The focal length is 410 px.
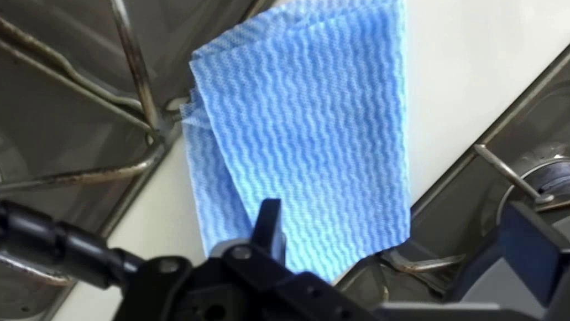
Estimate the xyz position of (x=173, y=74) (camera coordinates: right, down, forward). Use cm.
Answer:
(-6.5, -5.1, 24.8)

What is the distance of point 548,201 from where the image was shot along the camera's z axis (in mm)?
236

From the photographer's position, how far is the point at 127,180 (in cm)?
27.7

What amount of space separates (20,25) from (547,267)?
273 mm

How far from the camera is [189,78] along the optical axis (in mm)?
250

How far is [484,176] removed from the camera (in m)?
0.294

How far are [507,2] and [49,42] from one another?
0.266m

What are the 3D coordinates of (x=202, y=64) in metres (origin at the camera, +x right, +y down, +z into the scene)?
(-0.045, -0.053, 0.230)

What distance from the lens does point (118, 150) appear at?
26.9 centimetres

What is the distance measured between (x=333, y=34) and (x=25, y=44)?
0.170m

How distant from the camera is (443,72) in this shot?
0.839ft

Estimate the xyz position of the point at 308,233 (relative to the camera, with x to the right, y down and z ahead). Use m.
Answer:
(0.017, 0.050, 0.278)

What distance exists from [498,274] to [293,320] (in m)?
0.196

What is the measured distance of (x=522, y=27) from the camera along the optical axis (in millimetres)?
246

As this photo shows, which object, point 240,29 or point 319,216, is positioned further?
point 319,216

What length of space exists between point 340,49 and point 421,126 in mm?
81

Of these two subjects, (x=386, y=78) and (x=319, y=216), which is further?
(x=319, y=216)

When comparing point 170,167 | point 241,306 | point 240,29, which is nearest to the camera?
point 241,306

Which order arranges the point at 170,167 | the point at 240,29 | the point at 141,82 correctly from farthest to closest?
1. the point at 170,167
2. the point at 240,29
3. the point at 141,82

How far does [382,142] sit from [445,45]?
2.81 inches

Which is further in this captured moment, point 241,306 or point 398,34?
point 398,34

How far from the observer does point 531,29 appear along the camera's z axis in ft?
0.810

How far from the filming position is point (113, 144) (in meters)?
0.267
